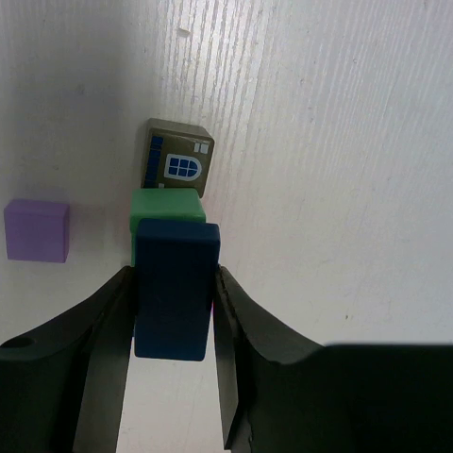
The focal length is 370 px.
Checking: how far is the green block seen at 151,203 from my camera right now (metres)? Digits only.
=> 0.16
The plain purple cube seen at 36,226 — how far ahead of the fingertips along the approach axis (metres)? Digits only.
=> 0.04
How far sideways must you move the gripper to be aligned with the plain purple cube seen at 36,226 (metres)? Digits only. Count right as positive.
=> -0.07
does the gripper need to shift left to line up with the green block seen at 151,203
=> yes
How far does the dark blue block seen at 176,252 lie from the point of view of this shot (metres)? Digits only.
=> 0.13
